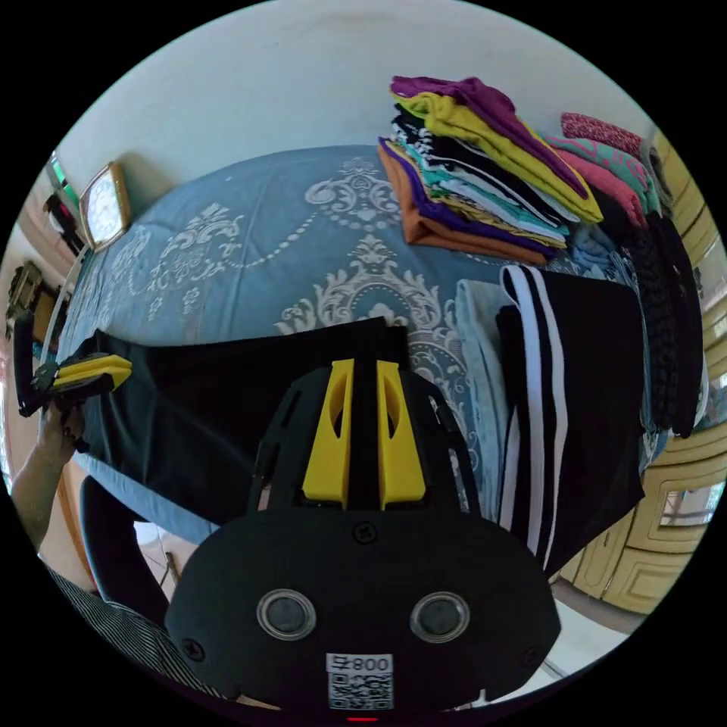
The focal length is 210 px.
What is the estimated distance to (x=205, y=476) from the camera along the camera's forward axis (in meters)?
0.26

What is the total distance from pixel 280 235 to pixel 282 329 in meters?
0.25

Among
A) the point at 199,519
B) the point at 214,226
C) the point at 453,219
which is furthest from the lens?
the point at 214,226

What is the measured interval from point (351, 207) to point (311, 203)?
0.357ft

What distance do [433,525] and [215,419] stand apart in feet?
1.15

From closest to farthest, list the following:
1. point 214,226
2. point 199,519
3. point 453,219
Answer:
point 199,519
point 453,219
point 214,226

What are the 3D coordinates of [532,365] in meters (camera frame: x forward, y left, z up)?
(0.185, -0.174, 0.005)

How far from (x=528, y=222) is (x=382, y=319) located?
421 mm

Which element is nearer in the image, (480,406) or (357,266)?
(480,406)

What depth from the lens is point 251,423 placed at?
28.4 cm

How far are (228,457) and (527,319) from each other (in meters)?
0.43

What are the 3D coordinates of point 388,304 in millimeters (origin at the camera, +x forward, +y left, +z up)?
(354, -36, 112)

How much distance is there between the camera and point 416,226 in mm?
353

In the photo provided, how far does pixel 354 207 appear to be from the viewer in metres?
0.43

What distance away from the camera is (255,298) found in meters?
0.36

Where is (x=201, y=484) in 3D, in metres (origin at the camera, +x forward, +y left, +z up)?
(0.252, 0.268, -0.184)

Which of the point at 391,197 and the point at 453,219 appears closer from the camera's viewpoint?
the point at 453,219

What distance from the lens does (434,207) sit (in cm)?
31.6

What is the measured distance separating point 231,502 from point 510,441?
39.6 centimetres

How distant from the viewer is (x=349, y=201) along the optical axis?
17.23 inches

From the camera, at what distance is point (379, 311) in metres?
0.35

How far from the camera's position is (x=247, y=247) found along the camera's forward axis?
15.77 inches
